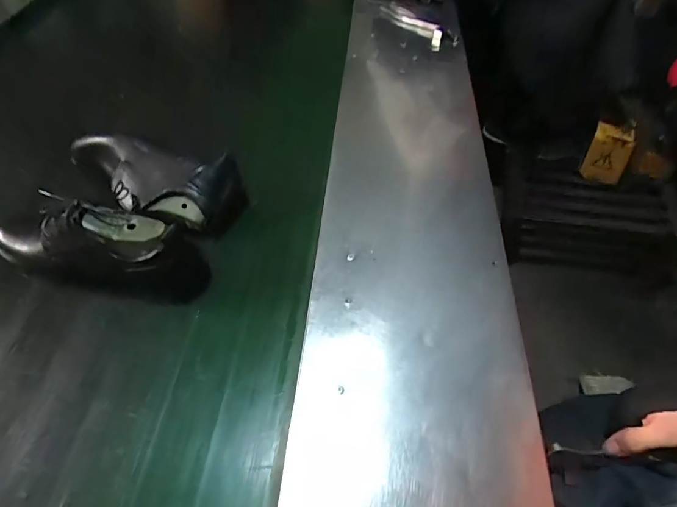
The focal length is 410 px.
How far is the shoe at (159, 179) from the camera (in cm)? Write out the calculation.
Edge pixels: (71, 159), (246, 190)
True size across the line of sight ~ 23.9 cm
Apparent size = sqrt((246 - 71)**2 + (190 - 159)**2) = 178 px
Depth = focal length * true size / apparent size = 410 * 23.9 / 178 = 55.1 cm
